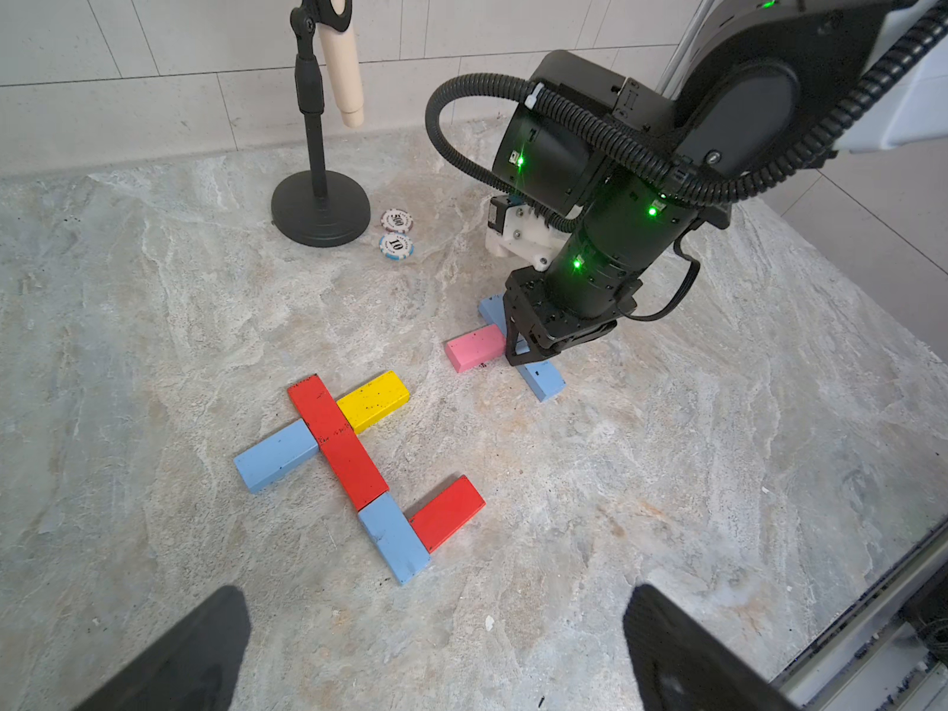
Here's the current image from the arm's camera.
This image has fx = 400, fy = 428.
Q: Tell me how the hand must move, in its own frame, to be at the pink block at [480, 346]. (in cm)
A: 4.3 cm right, 7.4 cm down and 30.7 cm forward
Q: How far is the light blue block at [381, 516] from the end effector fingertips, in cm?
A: 22.6 cm
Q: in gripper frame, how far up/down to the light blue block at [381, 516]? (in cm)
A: 14.7 cm down
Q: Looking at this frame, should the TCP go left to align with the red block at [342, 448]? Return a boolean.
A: true
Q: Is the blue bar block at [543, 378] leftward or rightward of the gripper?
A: right
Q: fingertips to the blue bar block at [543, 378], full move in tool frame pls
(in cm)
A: 10.6 cm right, 9.9 cm down and 29.0 cm forward
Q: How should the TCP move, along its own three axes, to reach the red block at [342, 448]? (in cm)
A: 8.0 cm left, 11.5 cm down and 20.6 cm forward
